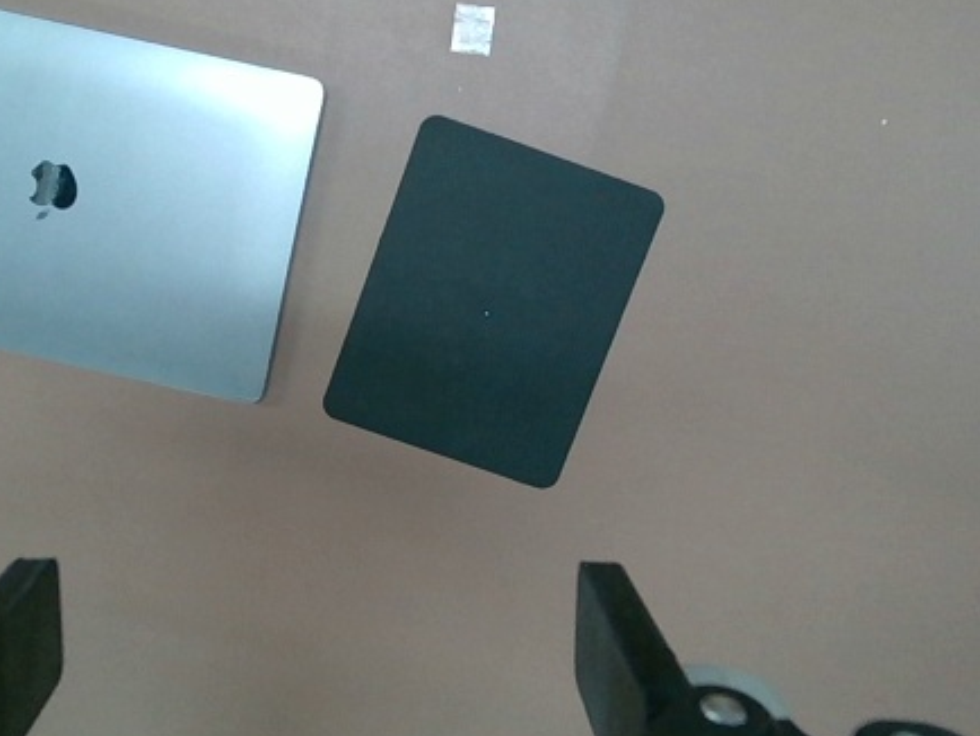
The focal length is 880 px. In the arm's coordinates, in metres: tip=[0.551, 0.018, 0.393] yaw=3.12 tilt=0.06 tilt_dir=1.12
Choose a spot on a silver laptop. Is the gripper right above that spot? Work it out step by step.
Silver laptop: pixel (55, 190)
Spot straight below the gripper: (375, 258)
Gap right in the picture ≈ -0.196 m
Gap up in the picture ≈ 0.049 m
Picture right, in the arm's axes = (cos(yaw), sin(yaw)) = (cos(3.12), sin(3.12)) = (-1.000, 0.022)
Picture up, in the arm's axes = (-sin(yaw), cos(yaw)) = (-0.022, -1.000)
Move = gap right · picture right + gap up · picture up = -0.196 · (-1.000, 0.022) + 0.049 · (-0.022, -1.000) = (0.195, -0.053) m
Target = tip + move = (0.551, 0.018) + (0.195, -0.053) = (0.746, -0.035) m
Length of the move = √(0.195² + (-0.053)²) = 0.202 m
Lined up (within 0.02 m)? 0.202 ≥ 0.02, so no
